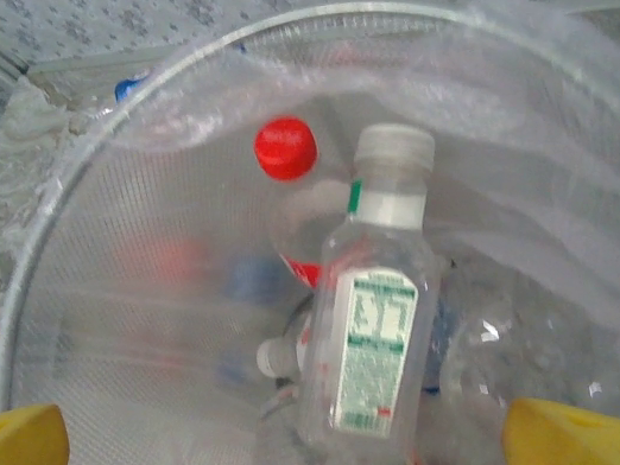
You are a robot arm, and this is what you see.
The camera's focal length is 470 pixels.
the white-capped bottle at (374, 322) along-axis offset from the jaw tips - 111 millimeters
the liner bag at (564, 142) forward distance from tips along the approach axis - 80 millimeters
L/R of the liner bag at (564, 142) w.r.t. gripper - right
the bin at (78, 191) left-right relation to gripper - left
the bin at (78, 191) ahead of fingertips along the gripper's axis - 154 millimeters
